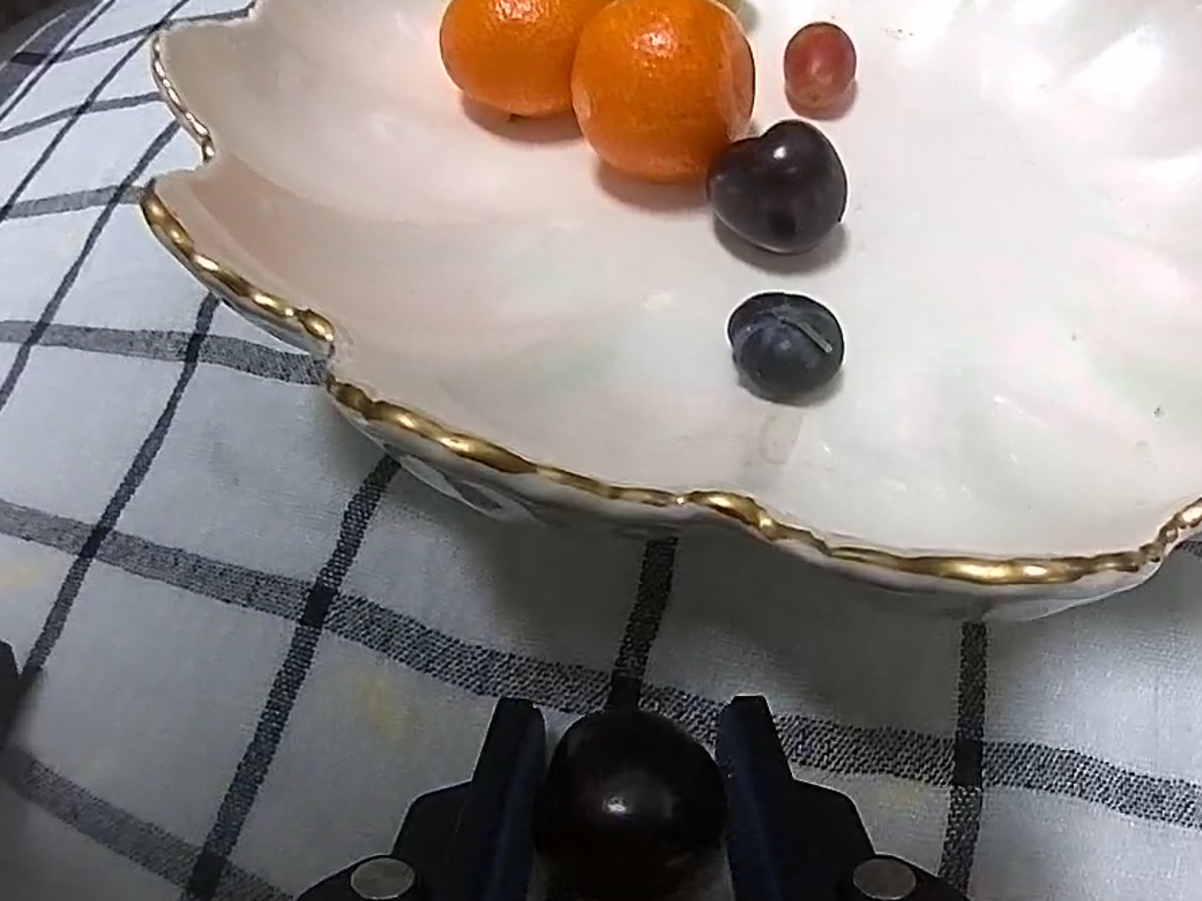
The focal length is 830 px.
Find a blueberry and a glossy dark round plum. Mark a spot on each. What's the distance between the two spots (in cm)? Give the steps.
Blueberry: pixel (787, 343), depth ≈ 14.5 cm
Glossy dark round plum: pixel (632, 805), depth ≈ 10.6 cm
Offset in the image plane ≈ 7.4 cm
Depth offset = 14.5 - 10.6 = 3.9 cm
Total distance = sqrt(offset in the image plane^2 + depth offset^2) = sqrt(7.4^2 + 3.9^2) = 8.4 cm
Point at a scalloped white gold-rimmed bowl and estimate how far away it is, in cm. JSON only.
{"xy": [1090, 327], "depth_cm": 15.6}
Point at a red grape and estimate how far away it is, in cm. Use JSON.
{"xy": [816, 64], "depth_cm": 18.5}
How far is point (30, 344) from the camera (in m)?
0.184
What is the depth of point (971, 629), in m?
0.137
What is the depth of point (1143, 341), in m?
0.150
